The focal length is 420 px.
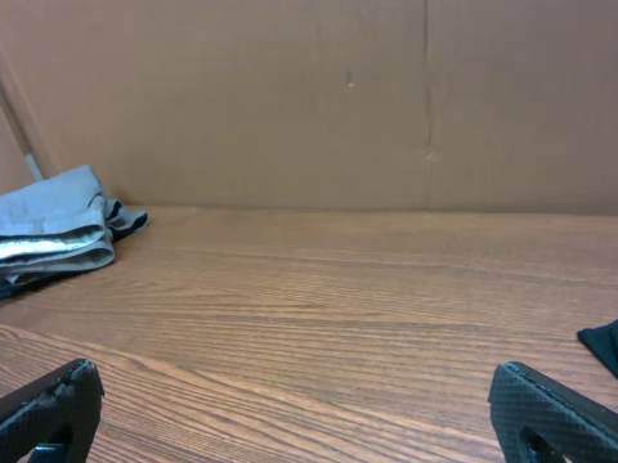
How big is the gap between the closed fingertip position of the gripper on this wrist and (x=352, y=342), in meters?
0.307

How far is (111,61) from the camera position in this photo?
70.8 centimetres

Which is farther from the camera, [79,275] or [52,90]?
[52,90]

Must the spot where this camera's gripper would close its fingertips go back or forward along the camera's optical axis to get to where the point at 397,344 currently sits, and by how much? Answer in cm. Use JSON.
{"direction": "forward", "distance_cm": 28.6}

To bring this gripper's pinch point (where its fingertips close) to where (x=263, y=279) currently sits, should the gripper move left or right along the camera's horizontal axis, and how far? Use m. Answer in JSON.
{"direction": "left", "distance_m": 0.053}

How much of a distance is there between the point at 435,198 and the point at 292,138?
0.233m

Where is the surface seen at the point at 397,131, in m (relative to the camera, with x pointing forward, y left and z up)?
(0.584, -0.122, 0.139)

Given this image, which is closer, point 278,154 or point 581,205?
point 581,205

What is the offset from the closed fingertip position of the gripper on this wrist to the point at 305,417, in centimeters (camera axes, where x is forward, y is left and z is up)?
(22.6, -0.1, -10.8)

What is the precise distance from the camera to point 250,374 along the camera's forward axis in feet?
1.215

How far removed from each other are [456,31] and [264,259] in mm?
369

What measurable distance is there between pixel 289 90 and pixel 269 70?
0.040 meters

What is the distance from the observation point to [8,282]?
55.0cm

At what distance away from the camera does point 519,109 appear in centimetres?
51.9

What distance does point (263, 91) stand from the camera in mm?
624

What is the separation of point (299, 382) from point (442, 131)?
384mm

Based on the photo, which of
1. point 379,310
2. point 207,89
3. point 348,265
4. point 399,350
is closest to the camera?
point 399,350

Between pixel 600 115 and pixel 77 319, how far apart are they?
2.180 feet

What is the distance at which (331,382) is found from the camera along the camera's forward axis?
1.148 feet

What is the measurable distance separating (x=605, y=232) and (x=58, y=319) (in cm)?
66.8

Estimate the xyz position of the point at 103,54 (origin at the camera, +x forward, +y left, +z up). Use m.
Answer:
(0.707, 0.356, 0.307)

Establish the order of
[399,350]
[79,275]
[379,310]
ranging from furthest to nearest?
[79,275]
[379,310]
[399,350]

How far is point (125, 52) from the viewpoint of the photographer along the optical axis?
2.254ft

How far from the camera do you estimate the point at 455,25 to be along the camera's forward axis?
0.494 m

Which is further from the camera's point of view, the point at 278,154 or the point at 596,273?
the point at 278,154

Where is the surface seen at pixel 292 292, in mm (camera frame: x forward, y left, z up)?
(480, 19, -70)

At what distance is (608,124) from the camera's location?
19.47 inches
